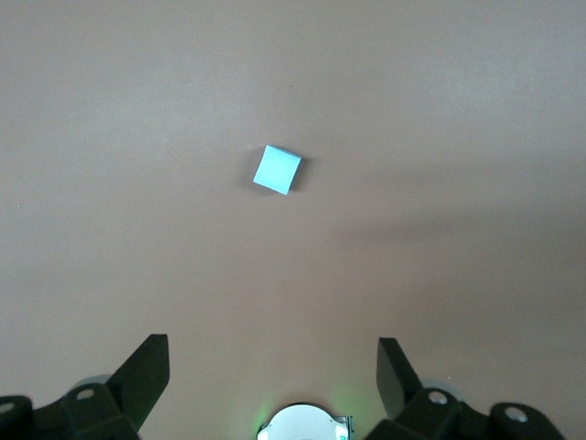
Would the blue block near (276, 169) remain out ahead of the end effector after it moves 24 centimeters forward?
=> Yes.
